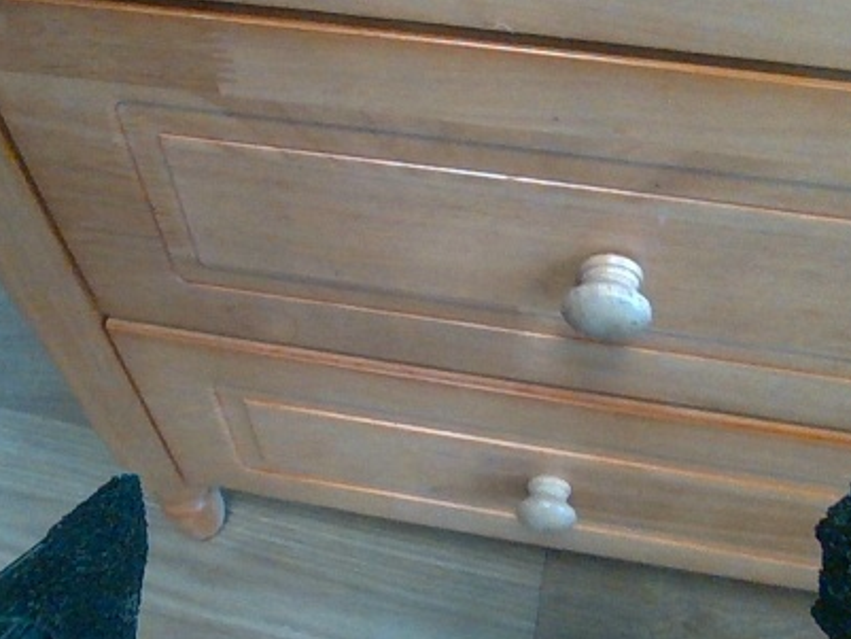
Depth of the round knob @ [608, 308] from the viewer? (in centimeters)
Roughly 23.5 centimeters from the viewpoint.

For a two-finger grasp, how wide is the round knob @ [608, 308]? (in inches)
About 0.9 inches across.

